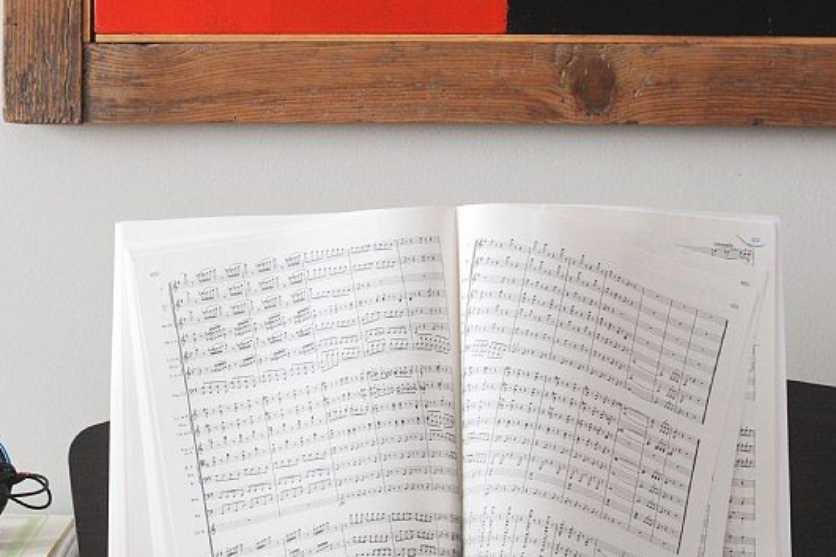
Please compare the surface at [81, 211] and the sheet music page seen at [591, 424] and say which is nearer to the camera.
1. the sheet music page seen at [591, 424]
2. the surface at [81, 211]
1.
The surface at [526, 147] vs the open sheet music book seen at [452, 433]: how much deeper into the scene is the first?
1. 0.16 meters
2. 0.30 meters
2.
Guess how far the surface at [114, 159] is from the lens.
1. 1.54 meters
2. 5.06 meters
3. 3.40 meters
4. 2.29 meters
1.
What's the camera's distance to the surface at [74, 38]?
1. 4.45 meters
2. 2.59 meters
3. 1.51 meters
3.
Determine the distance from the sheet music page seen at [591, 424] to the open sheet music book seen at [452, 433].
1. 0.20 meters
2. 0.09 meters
2.
